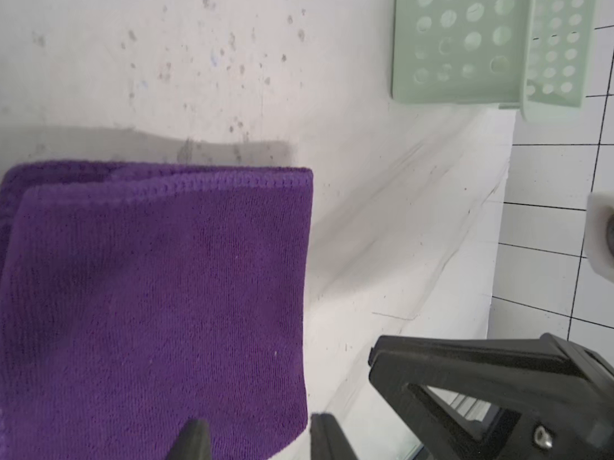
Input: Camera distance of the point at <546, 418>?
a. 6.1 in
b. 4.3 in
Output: a. 6.1 in
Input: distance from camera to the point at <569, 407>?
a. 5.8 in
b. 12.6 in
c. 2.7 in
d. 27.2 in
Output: a. 5.8 in
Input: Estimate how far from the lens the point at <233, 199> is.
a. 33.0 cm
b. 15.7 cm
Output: b. 15.7 cm
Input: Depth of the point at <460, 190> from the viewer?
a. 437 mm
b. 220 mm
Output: a. 437 mm
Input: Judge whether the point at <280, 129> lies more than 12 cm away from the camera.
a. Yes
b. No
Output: a. Yes
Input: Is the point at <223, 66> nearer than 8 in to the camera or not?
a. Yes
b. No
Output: a. Yes
